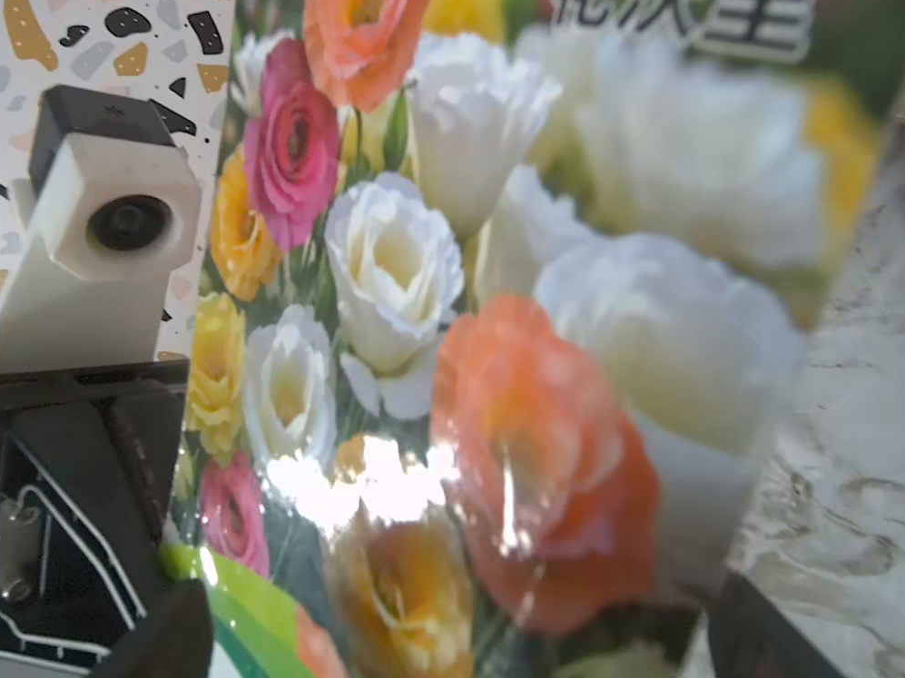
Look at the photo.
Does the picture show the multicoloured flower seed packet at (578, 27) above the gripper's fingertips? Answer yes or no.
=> yes
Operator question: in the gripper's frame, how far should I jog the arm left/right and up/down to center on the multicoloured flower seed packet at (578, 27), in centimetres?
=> right by 1.2 cm, up by 7.9 cm
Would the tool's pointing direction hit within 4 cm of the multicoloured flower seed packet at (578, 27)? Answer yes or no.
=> no
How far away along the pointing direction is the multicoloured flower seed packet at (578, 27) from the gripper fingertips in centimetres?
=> about 0.7 cm
